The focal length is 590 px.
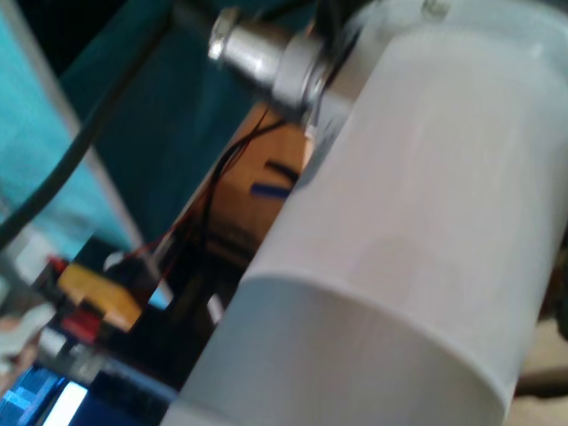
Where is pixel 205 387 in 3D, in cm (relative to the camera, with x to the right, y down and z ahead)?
(-2.0, 4.4, 15.0)

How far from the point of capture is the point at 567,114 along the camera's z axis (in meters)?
0.187

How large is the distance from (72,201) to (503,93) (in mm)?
479

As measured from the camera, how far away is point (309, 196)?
17.9 cm

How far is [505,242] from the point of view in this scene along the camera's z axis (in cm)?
16.3

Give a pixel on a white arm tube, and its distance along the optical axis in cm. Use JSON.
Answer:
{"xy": [401, 248], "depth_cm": 15.6}

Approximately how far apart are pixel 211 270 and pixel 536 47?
94.40 inches

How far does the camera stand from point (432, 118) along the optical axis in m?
0.177

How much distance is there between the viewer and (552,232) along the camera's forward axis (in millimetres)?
178

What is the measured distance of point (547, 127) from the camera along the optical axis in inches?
7.12

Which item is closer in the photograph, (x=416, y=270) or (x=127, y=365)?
(x=416, y=270)

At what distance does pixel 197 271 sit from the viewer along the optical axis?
2.517 meters

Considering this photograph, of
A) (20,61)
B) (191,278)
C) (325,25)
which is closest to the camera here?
(325,25)

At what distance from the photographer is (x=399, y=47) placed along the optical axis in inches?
7.92

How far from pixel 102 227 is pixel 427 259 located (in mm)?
489

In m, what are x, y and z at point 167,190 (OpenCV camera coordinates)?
(-0.149, -0.029, 0.757)

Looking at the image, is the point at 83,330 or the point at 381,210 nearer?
the point at 381,210
